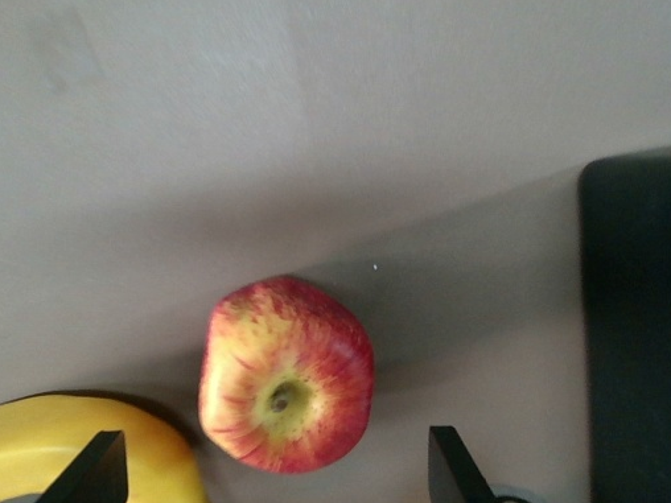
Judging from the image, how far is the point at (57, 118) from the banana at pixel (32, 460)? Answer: around 141 millimeters
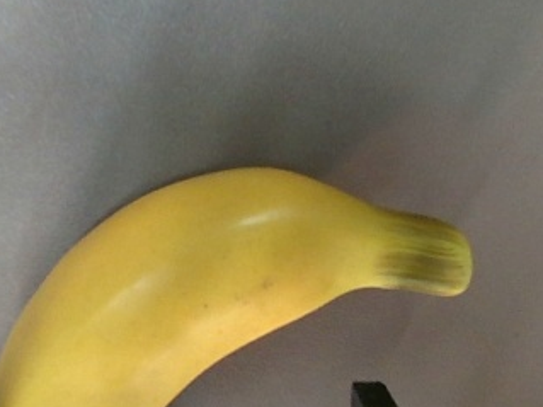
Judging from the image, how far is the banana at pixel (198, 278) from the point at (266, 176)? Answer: around 30 millimeters
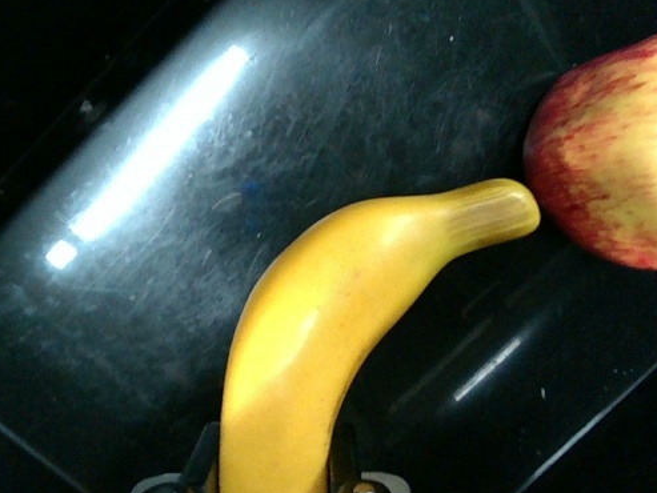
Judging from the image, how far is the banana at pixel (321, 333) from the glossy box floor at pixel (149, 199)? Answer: around 80 millimeters
